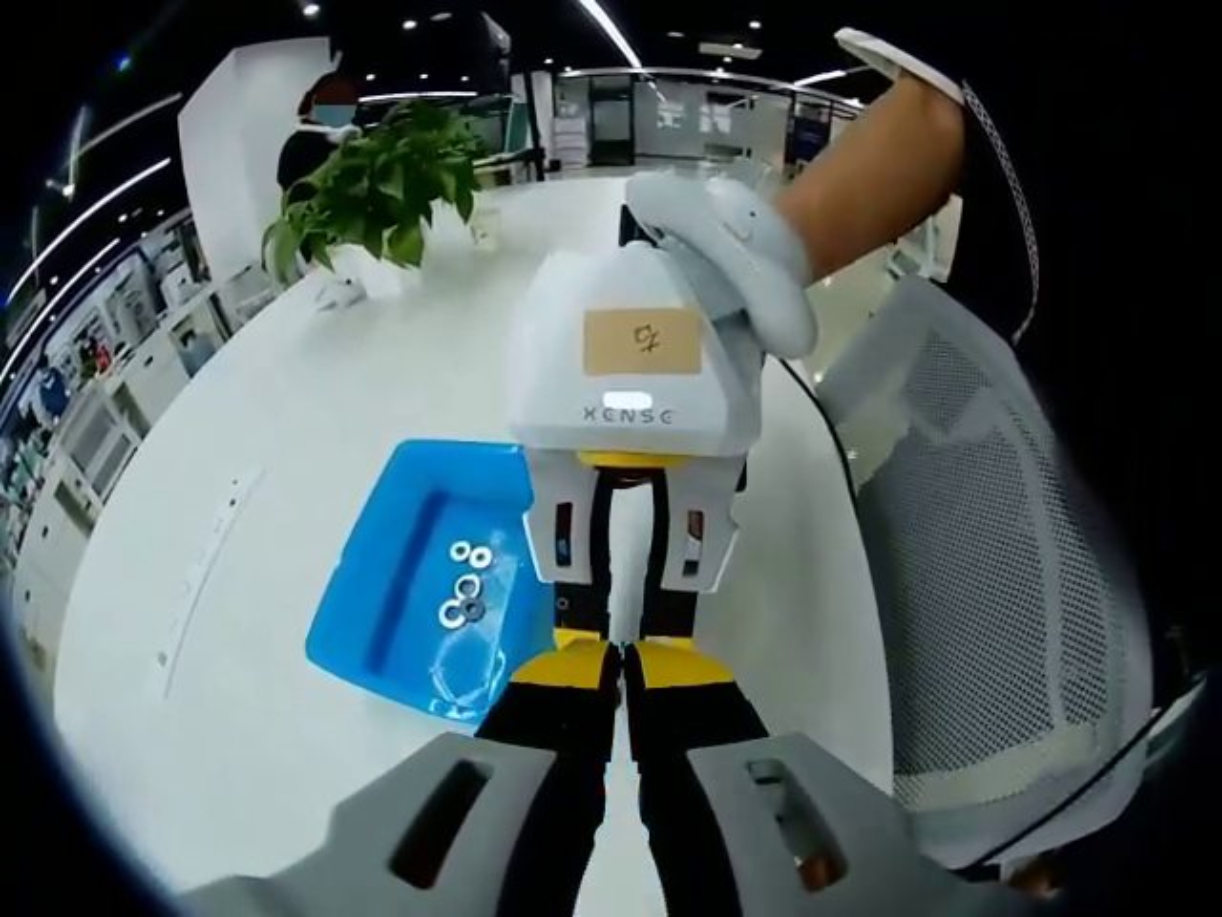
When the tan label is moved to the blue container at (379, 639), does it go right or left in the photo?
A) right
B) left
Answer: B) left
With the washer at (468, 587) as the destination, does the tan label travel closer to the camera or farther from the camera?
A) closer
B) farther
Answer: B) farther
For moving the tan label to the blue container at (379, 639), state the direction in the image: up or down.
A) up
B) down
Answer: B) down
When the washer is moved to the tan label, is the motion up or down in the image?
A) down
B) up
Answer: B) up
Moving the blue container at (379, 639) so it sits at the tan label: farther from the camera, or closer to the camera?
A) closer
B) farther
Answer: A) closer
